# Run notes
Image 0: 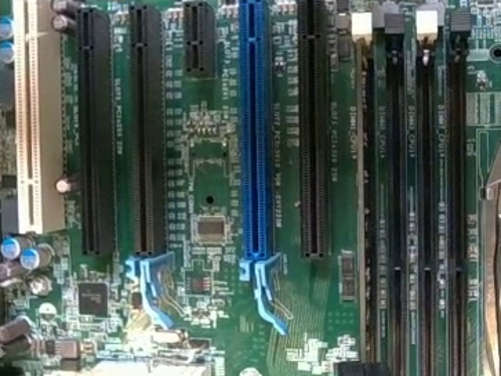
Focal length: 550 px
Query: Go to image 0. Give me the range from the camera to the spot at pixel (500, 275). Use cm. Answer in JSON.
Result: {"answer_cm": 17.7}
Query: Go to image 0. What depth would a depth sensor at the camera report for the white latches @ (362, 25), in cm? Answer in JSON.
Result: {"answer_cm": 16.8}
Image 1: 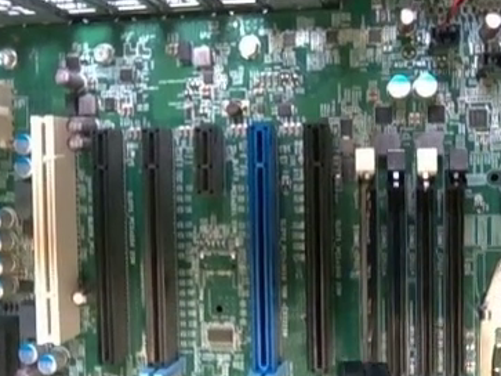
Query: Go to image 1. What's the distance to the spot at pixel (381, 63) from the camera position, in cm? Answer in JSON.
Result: {"answer_cm": 19.4}
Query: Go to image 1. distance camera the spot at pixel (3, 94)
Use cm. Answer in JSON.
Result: {"answer_cm": 22.6}
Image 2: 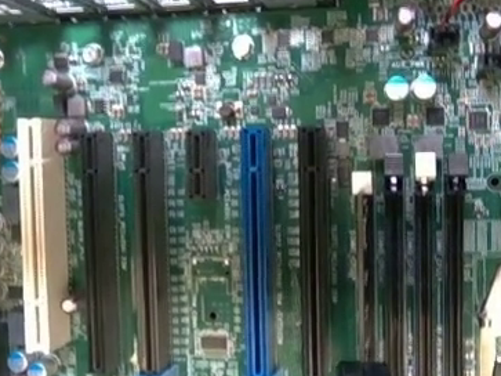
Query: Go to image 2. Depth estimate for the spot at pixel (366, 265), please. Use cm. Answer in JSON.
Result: {"answer_cm": 18.9}
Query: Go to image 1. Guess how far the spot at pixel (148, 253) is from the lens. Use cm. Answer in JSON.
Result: {"answer_cm": 21.4}
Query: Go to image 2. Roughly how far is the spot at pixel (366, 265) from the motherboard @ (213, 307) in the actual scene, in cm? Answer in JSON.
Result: {"answer_cm": 6.1}
